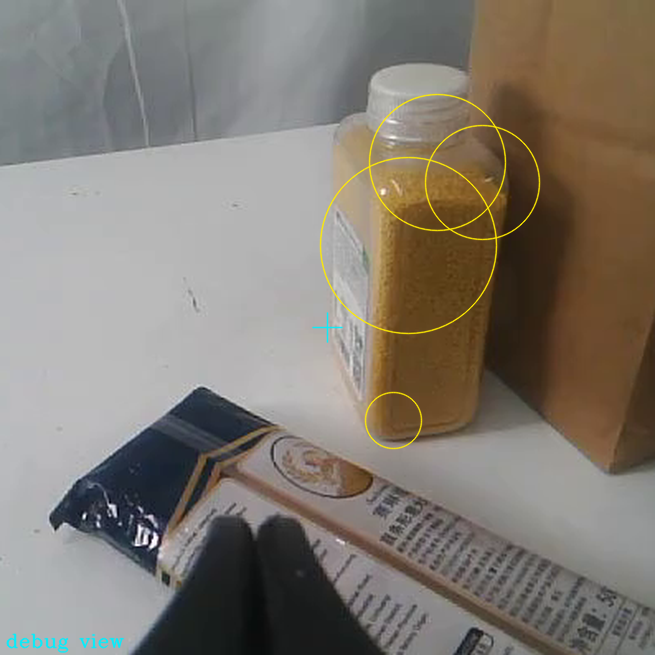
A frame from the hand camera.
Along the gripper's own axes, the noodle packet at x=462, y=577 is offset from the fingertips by 7.3 centimetres to the right, 9.6 centimetres down and 13.4 centimetres forward.
